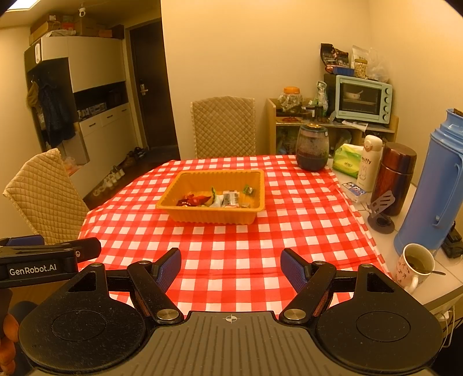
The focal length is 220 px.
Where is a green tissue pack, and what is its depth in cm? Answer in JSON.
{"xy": [347, 160], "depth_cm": 73.3}
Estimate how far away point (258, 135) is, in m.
1.641
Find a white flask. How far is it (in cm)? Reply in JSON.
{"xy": [368, 163], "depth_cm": 58.7}
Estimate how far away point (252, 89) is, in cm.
146.0
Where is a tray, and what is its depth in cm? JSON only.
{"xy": [176, 185], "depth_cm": 64.4}
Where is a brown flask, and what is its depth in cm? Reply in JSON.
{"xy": [396, 176], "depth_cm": 46.7}
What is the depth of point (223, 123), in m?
1.400
